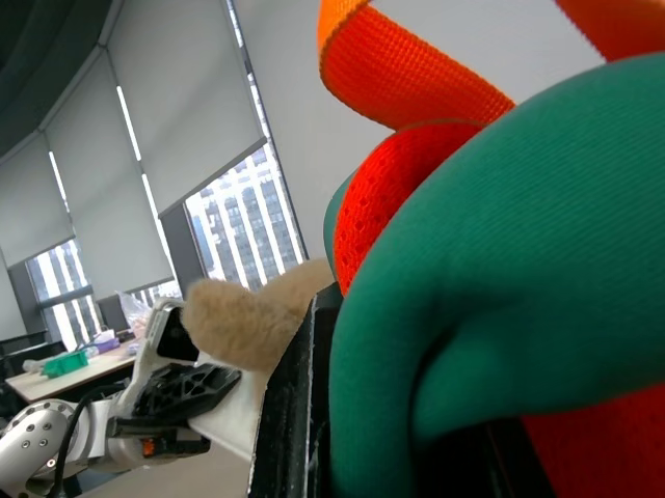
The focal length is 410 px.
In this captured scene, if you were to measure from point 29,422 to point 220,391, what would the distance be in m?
0.192

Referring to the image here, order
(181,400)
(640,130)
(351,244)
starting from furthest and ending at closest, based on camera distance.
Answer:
(181,400)
(351,244)
(640,130)

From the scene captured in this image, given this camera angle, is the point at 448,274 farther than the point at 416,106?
No

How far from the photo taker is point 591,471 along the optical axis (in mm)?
75

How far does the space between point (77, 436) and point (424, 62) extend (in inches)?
14.77

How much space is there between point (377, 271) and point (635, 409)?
0.176 ft

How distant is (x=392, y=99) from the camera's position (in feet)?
0.272

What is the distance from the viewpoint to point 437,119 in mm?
82

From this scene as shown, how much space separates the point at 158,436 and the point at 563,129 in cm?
29.4

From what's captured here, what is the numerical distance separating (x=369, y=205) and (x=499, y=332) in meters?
0.029

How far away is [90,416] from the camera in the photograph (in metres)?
0.325

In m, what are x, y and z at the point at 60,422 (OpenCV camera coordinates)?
(-0.215, 0.141, 0.326)

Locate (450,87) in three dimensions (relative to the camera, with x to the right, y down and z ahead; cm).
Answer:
(2.6, -3.3, 8.4)

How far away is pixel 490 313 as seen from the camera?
2.11 inches

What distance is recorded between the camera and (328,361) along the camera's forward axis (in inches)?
2.59

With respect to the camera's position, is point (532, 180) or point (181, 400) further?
point (181, 400)

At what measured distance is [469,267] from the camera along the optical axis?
5.2 cm

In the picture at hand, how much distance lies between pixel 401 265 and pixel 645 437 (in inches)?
2.27

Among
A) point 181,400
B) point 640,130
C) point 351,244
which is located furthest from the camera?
point 181,400

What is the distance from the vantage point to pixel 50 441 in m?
0.319

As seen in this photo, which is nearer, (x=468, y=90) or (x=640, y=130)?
(x=640, y=130)

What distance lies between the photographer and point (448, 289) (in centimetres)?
5.3

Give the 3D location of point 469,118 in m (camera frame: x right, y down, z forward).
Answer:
(0.030, -0.027, 0.086)
